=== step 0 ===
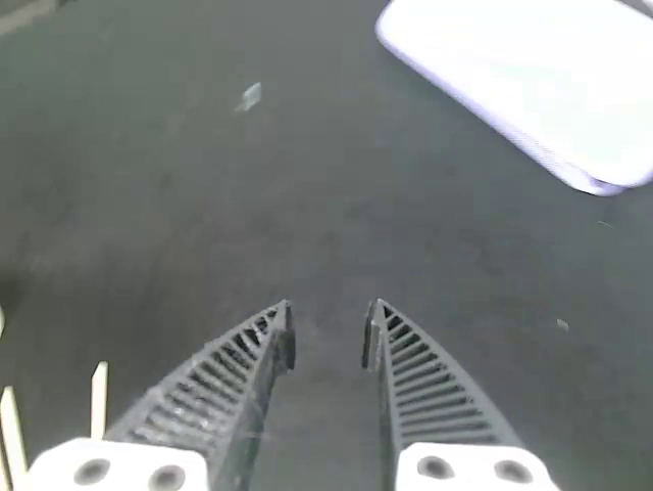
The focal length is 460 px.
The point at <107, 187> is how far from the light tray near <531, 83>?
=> 29.9 cm
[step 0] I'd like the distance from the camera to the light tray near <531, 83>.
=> 31.1 cm
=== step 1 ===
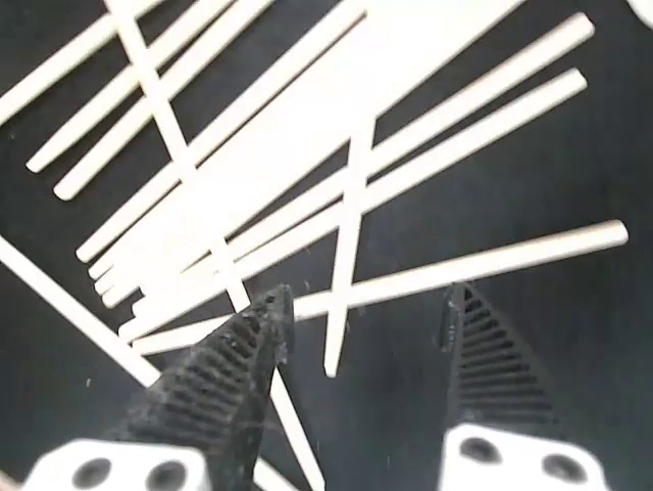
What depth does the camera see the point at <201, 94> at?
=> 16.5 cm
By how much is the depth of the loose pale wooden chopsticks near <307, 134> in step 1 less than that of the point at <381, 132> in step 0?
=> 15.5 cm
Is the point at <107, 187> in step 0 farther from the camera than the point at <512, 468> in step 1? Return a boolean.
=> True
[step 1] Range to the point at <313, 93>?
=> 16.7 cm
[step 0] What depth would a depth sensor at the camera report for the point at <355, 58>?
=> 34.1 cm
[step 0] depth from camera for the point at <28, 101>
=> 35.3 cm
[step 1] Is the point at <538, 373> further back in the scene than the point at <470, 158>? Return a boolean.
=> False
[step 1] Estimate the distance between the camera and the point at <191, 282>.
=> 17.4 cm
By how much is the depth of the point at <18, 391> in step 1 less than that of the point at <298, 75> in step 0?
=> 16.5 cm
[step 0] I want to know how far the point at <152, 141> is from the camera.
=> 33.5 cm
